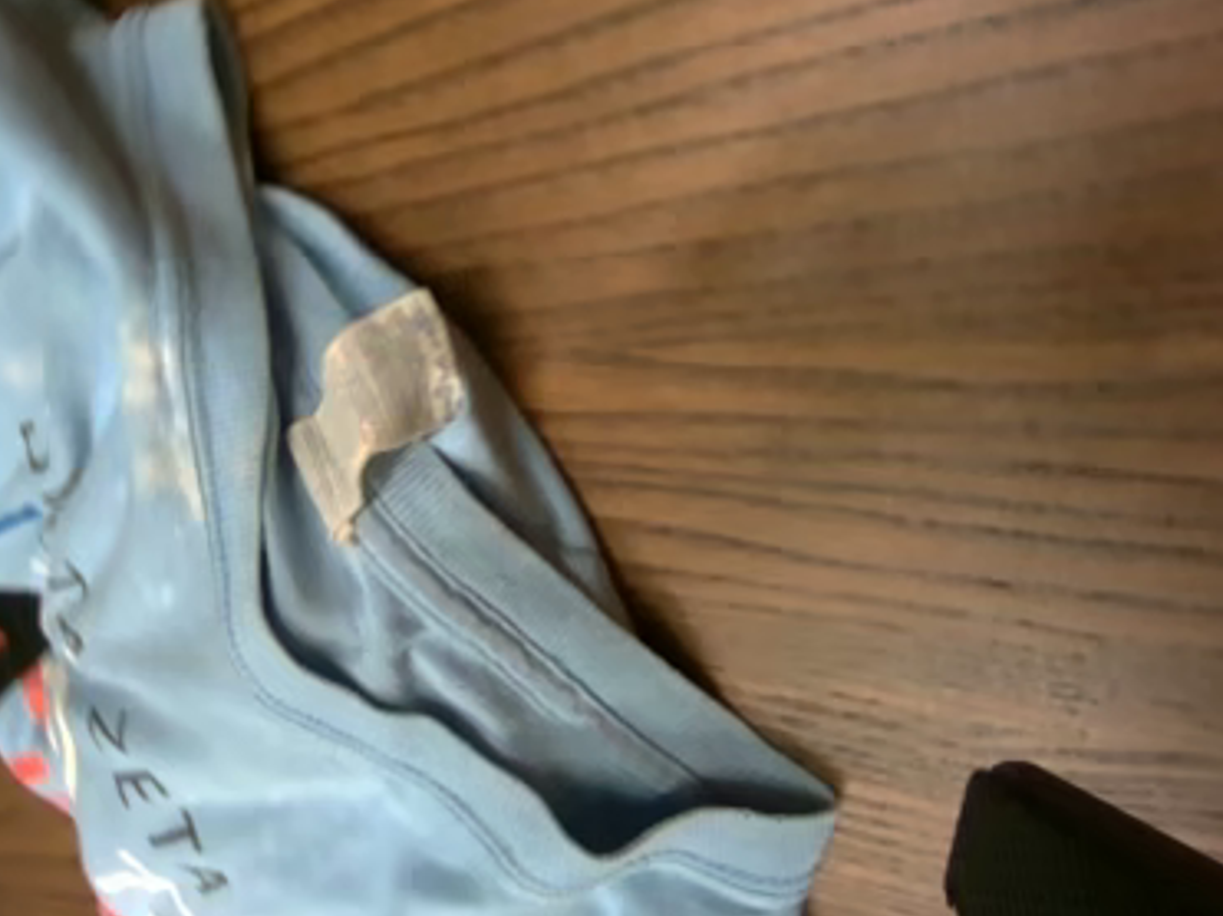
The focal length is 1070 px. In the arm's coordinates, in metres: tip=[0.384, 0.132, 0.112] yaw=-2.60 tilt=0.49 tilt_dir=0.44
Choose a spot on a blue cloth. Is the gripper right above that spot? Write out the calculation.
Blue cloth: pixel (423, 808)
Spot straight below the gripper: (771, 397)
Error right in the picture ~ -0.059 m
Error up in the picture ~ -0.100 m
Picture right, in the arm's axes = (cos(yaw), sin(yaw)) = (cos(-2.60), sin(-2.60)) = (-0.857, -0.516)
Picture up, in the arm's axes = (-sin(yaw), cos(yaw)) = (0.516, -0.857)
Move = error right * picture right + error up * picture up = -0.059 * (-0.857, -0.516) + (-0.100) * (0.516, -0.857) = (-0.001, 0.116) m
New position = tip + move = (0.384, 0.132) + (-0.001, 0.116) = (0.383, 0.248) m
Length of the move = sqrt((-0.001)**2 + 0.116**2) = 0.116 m
Lined up (within 0.02 m)? 0.116 >= 0.02, so no
